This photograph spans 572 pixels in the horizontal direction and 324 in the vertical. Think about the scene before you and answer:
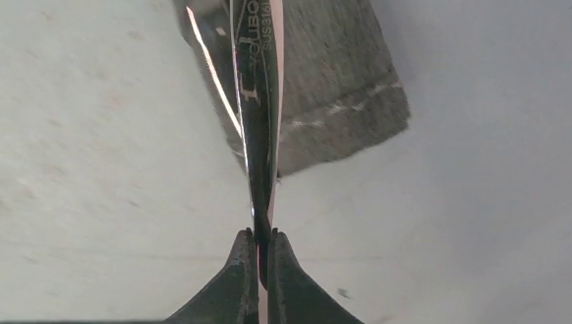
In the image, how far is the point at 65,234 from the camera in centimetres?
23.8

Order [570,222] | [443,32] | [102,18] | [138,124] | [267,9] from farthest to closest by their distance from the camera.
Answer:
1. [570,222]
2. [443,32]
3. [138,124]
4. [102,18]
5. [267,9]

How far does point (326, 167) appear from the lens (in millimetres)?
269

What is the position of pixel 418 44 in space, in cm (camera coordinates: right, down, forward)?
(7.8, -6.9, 25.8)

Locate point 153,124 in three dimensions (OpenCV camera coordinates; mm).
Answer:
(-73, -20, 231)

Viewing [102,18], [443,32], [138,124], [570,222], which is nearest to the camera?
[102,18]

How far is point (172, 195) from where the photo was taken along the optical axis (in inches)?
9.75

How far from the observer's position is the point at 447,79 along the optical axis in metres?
0.271

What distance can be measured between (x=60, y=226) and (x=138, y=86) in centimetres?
9.3

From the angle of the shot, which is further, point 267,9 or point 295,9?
point 295,9

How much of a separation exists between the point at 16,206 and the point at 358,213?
207 millimetres

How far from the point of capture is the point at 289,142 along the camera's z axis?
0.228m

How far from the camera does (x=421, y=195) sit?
29.6 cm

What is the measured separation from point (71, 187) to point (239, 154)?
9.6 centimetres

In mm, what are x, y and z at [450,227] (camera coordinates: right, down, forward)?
(120, 48, 312)

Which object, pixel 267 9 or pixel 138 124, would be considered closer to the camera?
pixel 267 9

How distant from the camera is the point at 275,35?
109 millimetres

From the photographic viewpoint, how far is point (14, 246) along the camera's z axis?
0.232m

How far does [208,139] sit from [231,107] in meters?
0.029

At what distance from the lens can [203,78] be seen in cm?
22.7

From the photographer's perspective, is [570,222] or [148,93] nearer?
[148,93]

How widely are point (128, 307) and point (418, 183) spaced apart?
20.9cm

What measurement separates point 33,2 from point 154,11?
0.182ft
